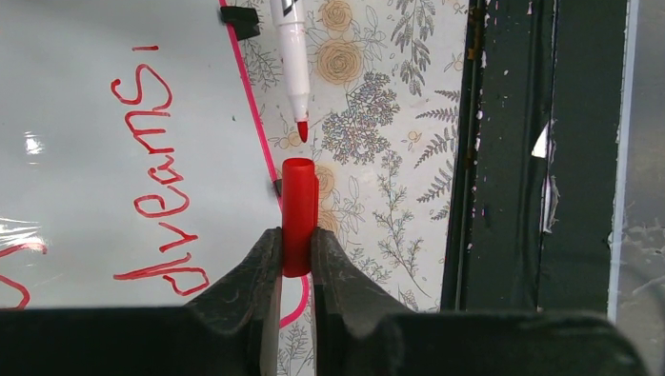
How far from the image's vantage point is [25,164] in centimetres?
20.3

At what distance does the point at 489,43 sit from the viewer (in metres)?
0.363

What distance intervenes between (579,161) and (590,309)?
0.127 m

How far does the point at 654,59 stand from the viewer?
0.365 meters

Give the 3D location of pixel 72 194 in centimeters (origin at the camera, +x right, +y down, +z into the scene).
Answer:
(-14.4, 0.4, 21.7)

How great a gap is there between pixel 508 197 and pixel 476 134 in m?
0.060

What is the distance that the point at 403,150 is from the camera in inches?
14.16

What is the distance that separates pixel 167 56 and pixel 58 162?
10.7cm

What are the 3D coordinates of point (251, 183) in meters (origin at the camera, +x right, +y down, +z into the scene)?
(-0.063, -0.004, 0.311)

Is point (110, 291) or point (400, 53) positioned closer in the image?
point (110, 291)

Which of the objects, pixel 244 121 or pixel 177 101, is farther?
pixel 244 121

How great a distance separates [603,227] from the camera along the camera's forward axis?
361 millimetres

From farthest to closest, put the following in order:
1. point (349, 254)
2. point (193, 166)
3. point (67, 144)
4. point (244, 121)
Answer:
point (349, 254) → point (244, 121) → point (193, 166) → point (67, 144)

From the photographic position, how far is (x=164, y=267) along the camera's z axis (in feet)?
0.811

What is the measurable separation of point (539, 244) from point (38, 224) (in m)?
0.367

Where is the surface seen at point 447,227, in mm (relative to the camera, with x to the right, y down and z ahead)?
(98, 35, 360)

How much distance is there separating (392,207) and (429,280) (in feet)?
0.232

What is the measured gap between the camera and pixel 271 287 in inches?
3.54

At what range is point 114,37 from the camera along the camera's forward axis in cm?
25.4

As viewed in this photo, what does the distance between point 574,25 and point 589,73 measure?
0.144 ft

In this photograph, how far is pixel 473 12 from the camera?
1.192 ft

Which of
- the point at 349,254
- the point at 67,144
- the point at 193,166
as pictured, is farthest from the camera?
the point at 349,254

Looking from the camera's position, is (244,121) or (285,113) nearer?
(244,121)
